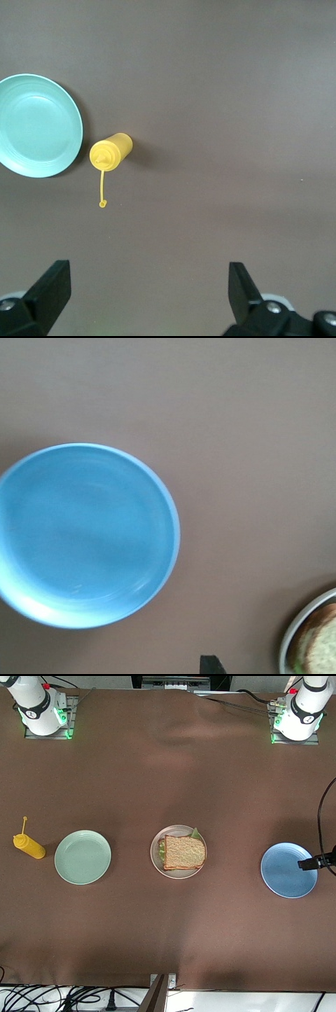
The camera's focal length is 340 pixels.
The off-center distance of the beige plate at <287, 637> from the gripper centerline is 22.6 cm right.
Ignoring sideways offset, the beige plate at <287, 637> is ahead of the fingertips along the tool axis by 27.0 cm.
